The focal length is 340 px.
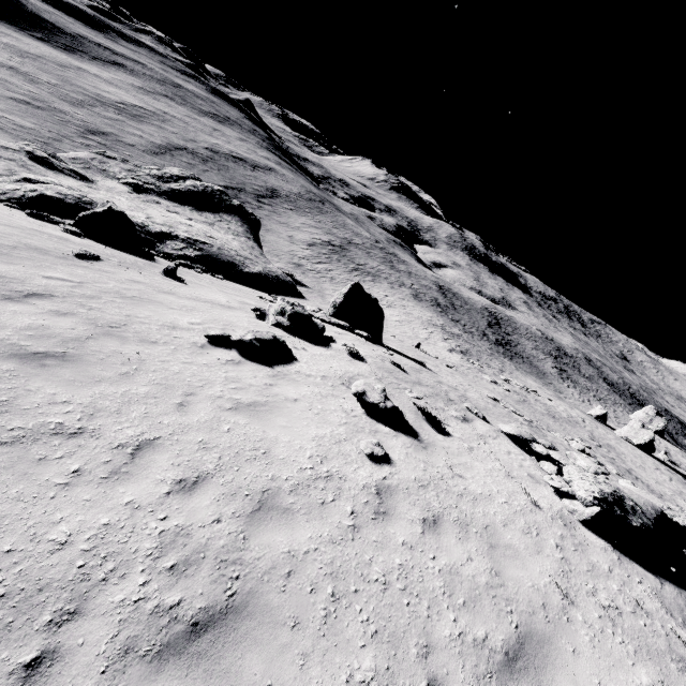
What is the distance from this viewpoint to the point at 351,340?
14555 millimetres

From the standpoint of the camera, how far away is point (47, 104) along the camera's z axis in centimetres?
4925

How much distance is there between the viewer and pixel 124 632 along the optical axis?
3.58m

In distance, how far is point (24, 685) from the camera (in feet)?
10.1

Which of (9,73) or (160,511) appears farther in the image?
(9,73)

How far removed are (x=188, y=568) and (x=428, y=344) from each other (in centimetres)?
3213

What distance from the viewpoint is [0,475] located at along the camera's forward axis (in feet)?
14.9

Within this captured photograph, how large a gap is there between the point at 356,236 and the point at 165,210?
52.8 metres

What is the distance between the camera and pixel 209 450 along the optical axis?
19.7 feet

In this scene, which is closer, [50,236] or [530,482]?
[530,482]

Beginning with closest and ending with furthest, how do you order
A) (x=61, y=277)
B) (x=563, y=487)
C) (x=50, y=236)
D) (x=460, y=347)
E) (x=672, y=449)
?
(x=563, y=487) → (x=61, y=277) → (x=50, y=236) → (x=460, y=347) → (x=672, y=449)

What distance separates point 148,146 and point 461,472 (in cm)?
7076

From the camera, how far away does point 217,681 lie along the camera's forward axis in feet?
11.6

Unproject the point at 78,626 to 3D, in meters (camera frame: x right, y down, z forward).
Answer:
(-2.71, 2.90, 3.51)

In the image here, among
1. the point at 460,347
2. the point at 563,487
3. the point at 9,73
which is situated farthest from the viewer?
the point at 9,73

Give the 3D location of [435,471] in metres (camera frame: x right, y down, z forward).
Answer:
(2.03, 2.80, 7.50)

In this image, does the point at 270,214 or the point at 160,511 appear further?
the point at 270,214

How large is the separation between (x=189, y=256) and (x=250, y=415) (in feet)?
62.2

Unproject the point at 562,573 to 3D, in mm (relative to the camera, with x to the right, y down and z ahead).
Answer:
(3907, 4117, 6113)

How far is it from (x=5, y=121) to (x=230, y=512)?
52.7m

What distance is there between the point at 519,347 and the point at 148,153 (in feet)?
265

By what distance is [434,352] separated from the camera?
31047 mm

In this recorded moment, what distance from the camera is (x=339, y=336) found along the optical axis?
14750 millimetres
